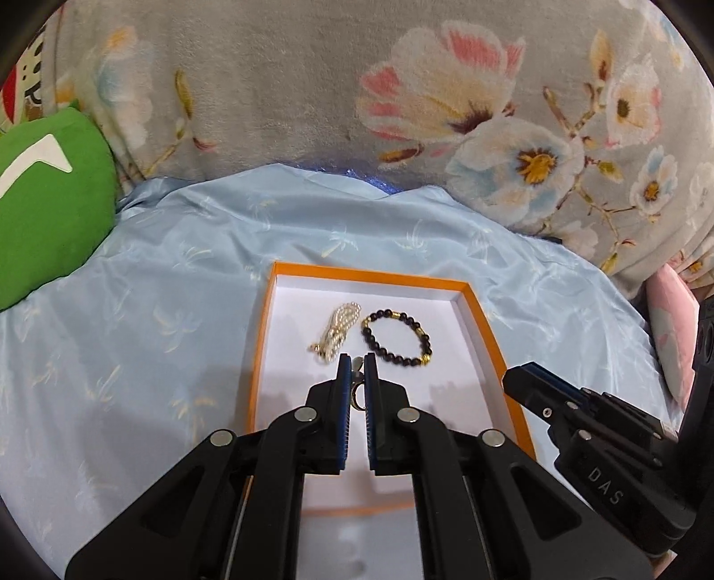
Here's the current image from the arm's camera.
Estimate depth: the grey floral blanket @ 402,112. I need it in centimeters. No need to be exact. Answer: Approximately 27 centimeters.
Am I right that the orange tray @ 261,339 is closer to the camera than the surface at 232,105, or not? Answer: Yes
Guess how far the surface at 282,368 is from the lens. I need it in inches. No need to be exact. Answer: Approximately 8 inches.
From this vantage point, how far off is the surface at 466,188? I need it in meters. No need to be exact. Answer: It's roughly 0.36 meters from the lens.
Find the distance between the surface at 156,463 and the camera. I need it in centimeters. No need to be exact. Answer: 12 centimeters from the camera.
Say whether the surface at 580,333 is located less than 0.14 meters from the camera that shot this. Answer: No
